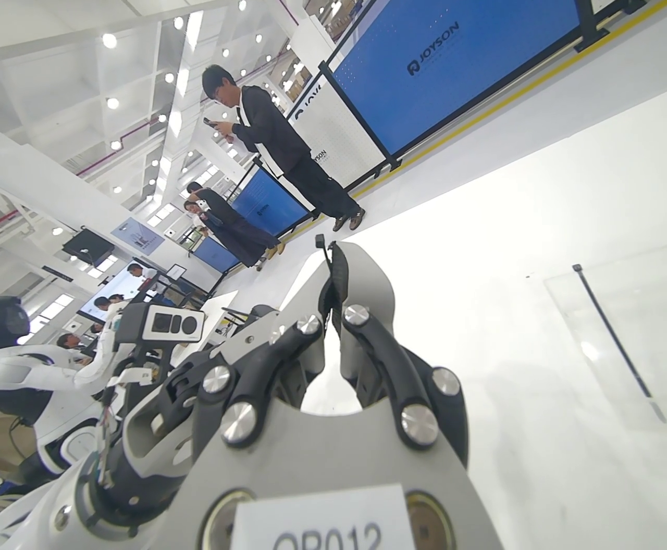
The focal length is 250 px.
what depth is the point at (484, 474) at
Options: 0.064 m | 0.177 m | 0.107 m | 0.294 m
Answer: 0.177 m
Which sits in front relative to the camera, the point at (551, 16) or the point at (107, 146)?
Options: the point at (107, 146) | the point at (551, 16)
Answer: the point at (551, 16)
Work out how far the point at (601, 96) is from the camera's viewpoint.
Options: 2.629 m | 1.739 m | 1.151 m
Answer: 1.151 m
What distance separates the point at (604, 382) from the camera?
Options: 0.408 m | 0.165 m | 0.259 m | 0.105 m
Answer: 0.165 m
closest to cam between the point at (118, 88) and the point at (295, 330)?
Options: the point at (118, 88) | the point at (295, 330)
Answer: the point at (295, 330)
